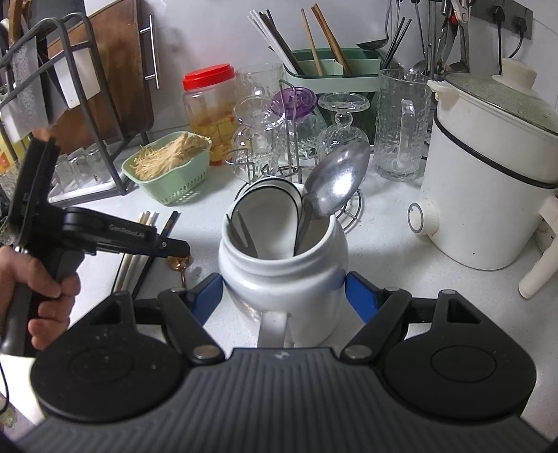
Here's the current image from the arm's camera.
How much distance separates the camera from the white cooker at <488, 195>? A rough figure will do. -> 17 centimeters
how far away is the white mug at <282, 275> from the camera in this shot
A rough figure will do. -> 12 centimeters
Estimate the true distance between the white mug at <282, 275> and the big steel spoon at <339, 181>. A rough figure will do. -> 6 centimeters
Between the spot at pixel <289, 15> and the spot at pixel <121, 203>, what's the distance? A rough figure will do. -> 45 centimeters
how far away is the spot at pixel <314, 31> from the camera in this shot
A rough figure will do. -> 37 centimeters
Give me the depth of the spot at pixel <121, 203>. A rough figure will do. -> 40 centimeters
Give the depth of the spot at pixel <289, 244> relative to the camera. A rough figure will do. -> 14 centimeters
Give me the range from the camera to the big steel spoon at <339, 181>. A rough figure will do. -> 13 centimeters
